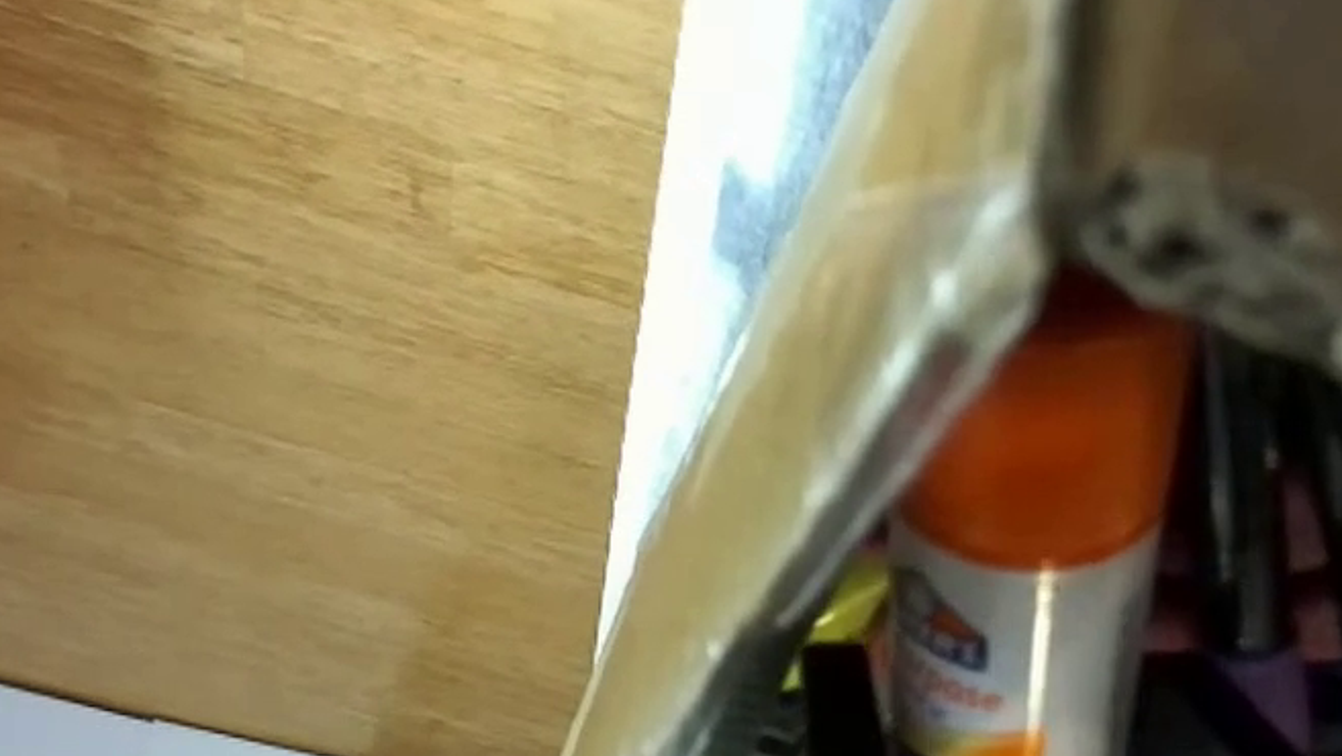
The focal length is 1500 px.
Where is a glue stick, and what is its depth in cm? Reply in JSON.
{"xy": [1030, 648], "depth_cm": 14.6}
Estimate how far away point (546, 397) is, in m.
1.743
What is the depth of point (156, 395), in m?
1.879
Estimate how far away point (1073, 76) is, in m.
0.081
